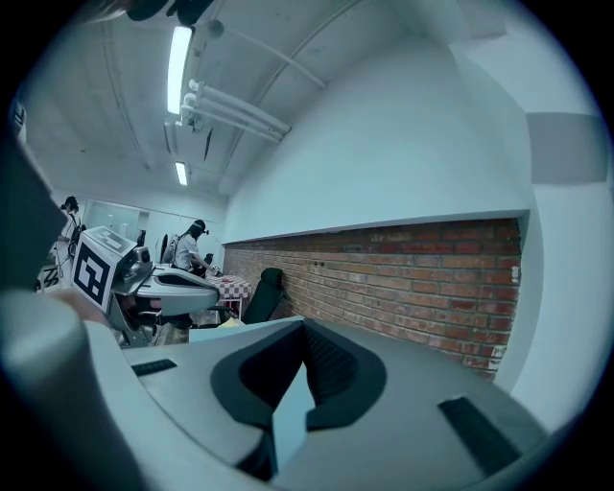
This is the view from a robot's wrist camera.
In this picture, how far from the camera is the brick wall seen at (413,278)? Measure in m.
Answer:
0.56 m
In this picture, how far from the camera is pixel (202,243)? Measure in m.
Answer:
3.89 m
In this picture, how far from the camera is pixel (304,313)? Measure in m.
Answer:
1.08 m
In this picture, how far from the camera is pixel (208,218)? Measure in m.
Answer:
3.98 m
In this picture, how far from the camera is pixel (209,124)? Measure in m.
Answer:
1.51 m
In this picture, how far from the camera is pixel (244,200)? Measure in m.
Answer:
2.54 m
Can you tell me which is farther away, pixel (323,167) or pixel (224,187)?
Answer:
Pixel (224,187)
